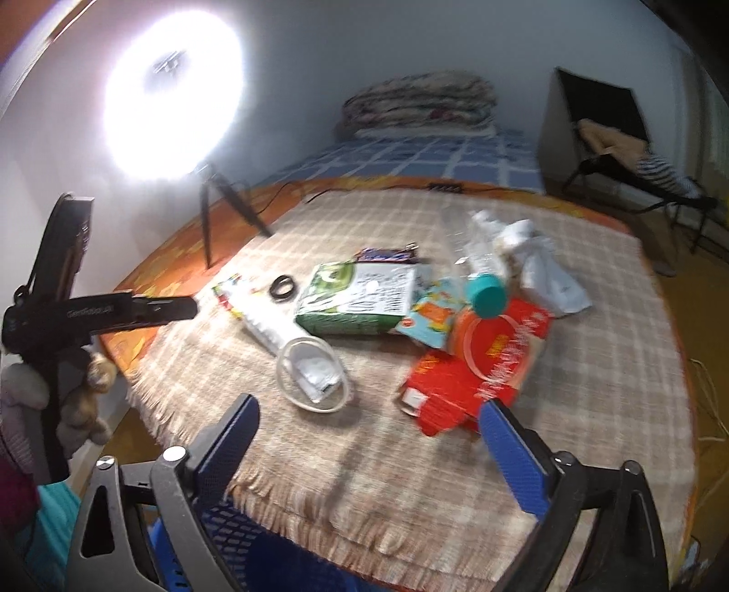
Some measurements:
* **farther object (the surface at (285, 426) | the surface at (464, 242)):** The surface at (464, 242)
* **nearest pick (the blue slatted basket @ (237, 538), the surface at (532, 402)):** The surface at (532, 402)
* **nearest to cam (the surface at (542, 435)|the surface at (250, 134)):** The surface at (542, 435)
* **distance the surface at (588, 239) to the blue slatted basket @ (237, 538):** 70.1 centimetres
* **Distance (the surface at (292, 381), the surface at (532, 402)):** 20.5 centimetres
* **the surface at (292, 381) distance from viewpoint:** 24.1 centimetres
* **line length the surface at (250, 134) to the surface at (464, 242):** 98.1 centimetres
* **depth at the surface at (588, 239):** 32.3 centimetres
